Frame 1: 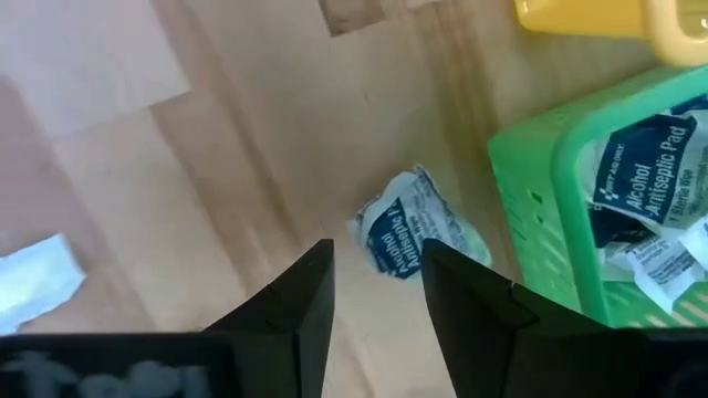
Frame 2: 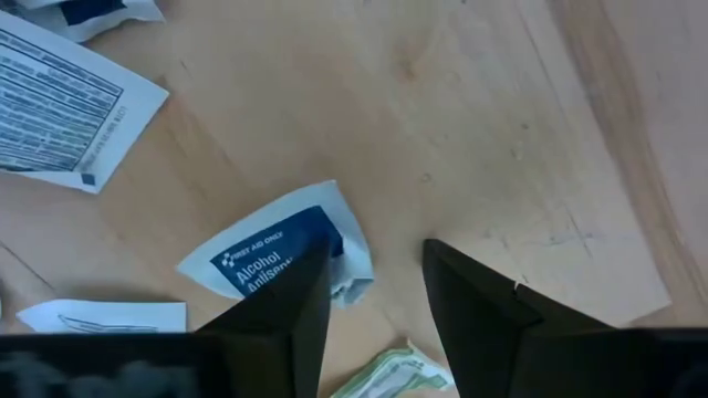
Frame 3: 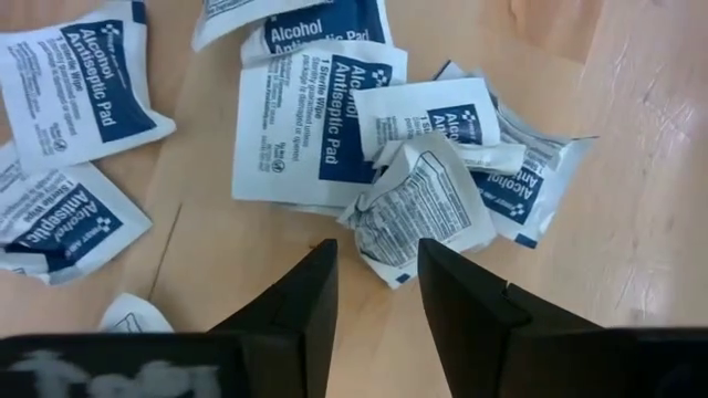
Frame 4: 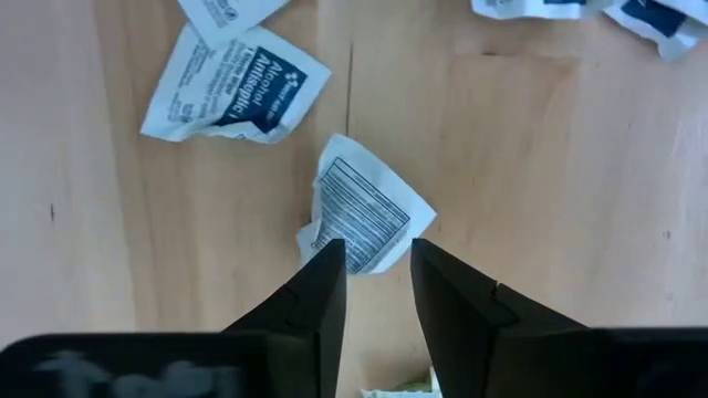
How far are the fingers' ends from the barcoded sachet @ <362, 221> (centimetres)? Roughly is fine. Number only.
2
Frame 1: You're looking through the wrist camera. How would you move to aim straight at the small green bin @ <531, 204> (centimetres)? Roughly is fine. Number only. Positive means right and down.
(4, -2)
